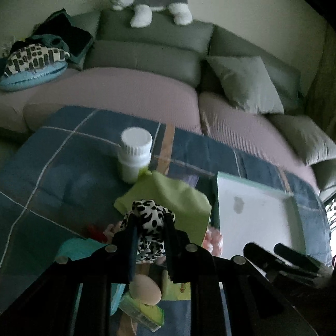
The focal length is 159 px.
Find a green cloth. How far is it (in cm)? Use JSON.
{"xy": [175, 202], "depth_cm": 21.5}
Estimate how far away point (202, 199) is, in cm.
22.9
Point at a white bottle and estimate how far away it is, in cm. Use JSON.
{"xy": [135, 155], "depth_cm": 24.2}
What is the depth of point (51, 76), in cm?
60.4
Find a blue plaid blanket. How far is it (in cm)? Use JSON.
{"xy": [46, 176], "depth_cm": 26.6}
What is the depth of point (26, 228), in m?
0.202
